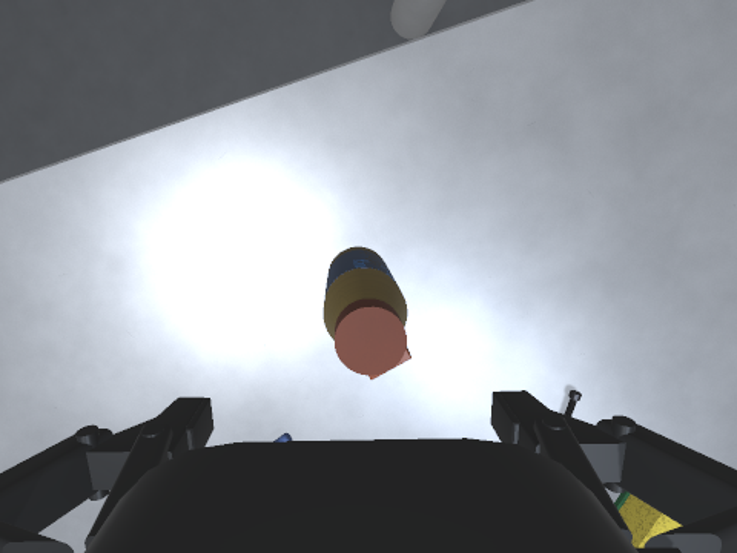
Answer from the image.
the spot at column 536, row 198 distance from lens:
30 cm.
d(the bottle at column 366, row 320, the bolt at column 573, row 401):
22 cm.
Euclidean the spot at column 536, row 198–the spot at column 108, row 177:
29 cm.
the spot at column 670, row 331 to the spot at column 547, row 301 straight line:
9 cm.
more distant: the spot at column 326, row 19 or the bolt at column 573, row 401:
The spot at column 326, row 19.
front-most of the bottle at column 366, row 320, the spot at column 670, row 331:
The bottle at column 366, row 320.
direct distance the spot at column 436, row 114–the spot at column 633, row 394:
25 cm.
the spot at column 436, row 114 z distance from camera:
28 cm.
